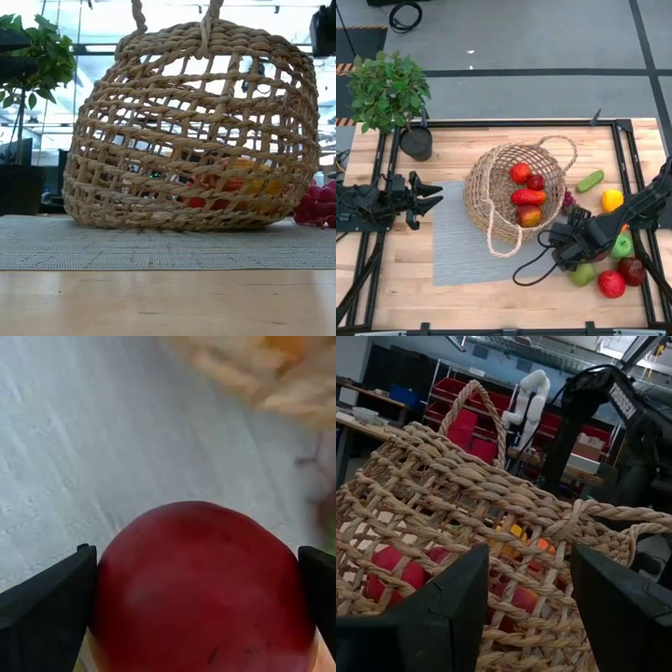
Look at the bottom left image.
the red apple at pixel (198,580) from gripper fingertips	1.1 inches
